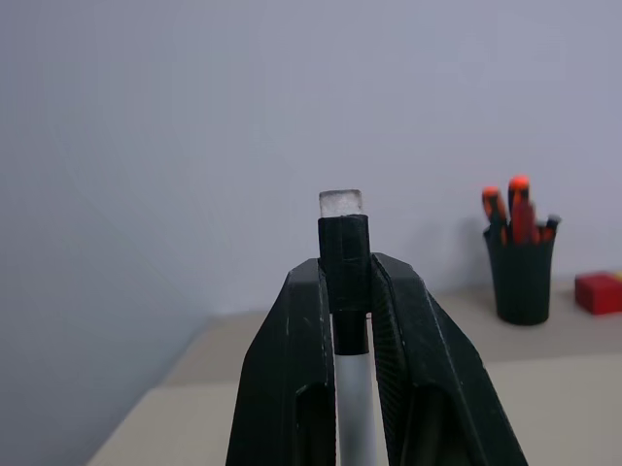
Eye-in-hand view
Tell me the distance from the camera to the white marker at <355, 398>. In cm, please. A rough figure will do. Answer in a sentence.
I'd say 10 centimeters.
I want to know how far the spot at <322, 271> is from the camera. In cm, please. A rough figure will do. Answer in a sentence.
I'd estimate 10 centimeters.
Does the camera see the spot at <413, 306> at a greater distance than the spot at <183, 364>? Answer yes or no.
No
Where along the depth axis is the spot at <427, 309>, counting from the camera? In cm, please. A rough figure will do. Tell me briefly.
Roughly 7 centimeters.
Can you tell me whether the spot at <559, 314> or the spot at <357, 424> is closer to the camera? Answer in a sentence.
The spot at <357, 424> sits closer.
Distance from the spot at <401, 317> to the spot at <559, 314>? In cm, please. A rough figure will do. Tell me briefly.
Looks like 52 centimeters.
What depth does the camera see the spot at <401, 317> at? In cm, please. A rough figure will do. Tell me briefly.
7 centimeters.
